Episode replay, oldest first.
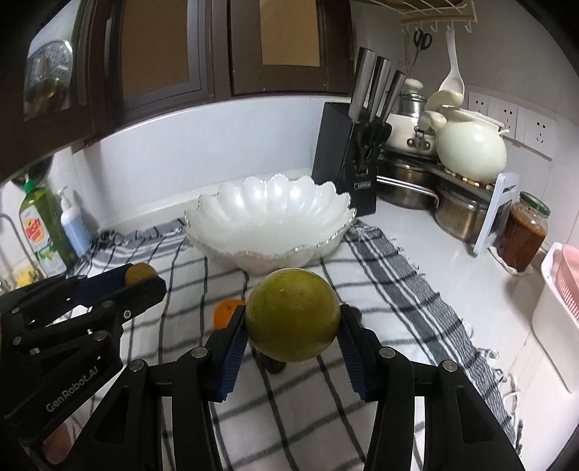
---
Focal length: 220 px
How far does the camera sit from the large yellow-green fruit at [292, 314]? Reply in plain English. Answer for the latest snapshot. I'd say 93 mm.
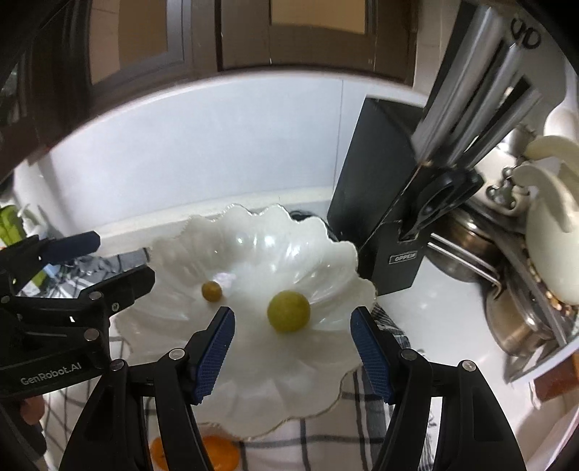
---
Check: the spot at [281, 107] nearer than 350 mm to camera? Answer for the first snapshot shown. No
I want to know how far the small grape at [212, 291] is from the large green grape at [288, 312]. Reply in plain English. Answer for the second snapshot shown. About 107 mm, straight-line.
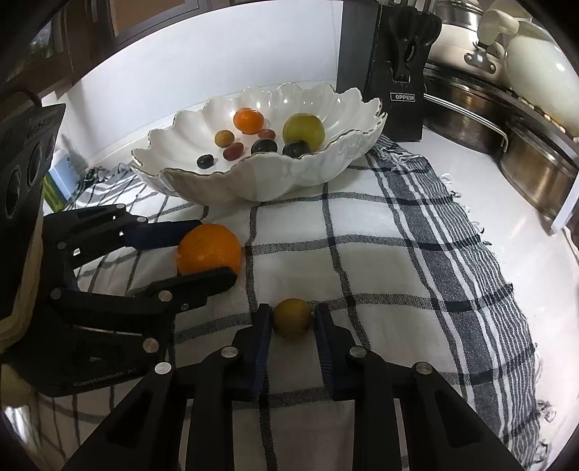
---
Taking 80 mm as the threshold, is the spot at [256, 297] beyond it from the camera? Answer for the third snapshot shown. Yes
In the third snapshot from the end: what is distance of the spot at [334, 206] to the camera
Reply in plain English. I'd estimate 399 mm.
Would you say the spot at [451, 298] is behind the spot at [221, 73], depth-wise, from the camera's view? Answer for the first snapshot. No
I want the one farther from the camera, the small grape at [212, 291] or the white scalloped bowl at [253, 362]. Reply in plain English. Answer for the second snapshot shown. The small grape sits farther back.
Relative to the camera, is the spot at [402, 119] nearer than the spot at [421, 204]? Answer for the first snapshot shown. Yes
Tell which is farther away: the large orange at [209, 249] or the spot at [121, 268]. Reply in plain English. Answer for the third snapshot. Probably the spot at [121, 268].
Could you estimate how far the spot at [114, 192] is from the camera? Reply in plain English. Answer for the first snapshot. 392 mm.
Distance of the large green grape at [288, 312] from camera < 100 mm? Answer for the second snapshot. No
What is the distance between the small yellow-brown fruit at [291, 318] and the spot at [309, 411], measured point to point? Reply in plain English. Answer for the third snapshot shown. roughly 53 mm
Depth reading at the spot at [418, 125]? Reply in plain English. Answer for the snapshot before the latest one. 130 mm.
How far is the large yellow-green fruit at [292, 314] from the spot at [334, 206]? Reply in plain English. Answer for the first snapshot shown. 333 mm
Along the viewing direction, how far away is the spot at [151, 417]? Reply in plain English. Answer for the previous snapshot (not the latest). Maybe 163 mm.
